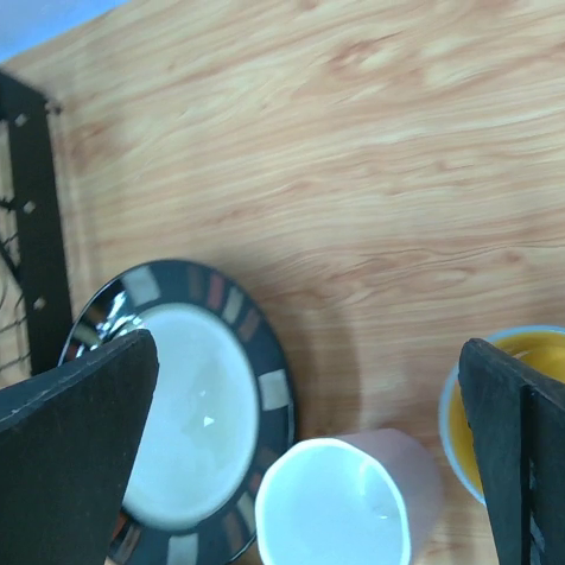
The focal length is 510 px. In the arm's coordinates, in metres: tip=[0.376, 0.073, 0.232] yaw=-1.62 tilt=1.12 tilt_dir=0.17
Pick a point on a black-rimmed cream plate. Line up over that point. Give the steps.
Black-rimmed cream plate: pixel (217, 433)
Where the gripper would land: (452, 364)
Error right in the image: about -0.157 m
Error up in the image: about -0.047 m
Image right, in the arm's axes = (cos(yaw), sin(yaw)) = (cos(-1.62), sin(-1.62)) = (-0.049, -0.999)
Image up, in the arm's axes = (-sin(yaw), cos(yaw)) = (0.999, -0.049)
Move = error right * image right + error up * image up = -0.157 * (-0.049, -0.999) + (-0.047) * (0.999, -0.049) = (-0.039, 0.159) m
Target = tip + move = (0.376, 0.073) + (-0.039, 0.159) = (0.337, 0.232) m
Length of the move = sqrt((-0.039)^2 + 0.159^2) = 0.164 m
Lined up to begin with (within 0.02 m)? 0.164 >= 0.02, so no
